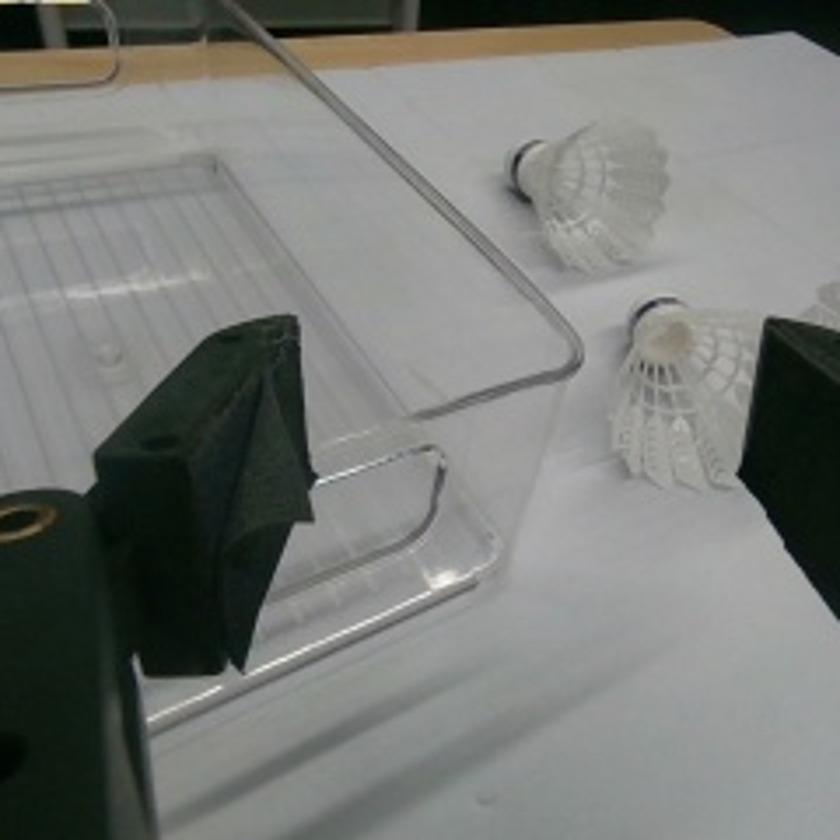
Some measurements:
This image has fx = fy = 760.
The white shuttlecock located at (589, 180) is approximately 57 mm in width.
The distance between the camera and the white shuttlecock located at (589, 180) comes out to 328 mm.
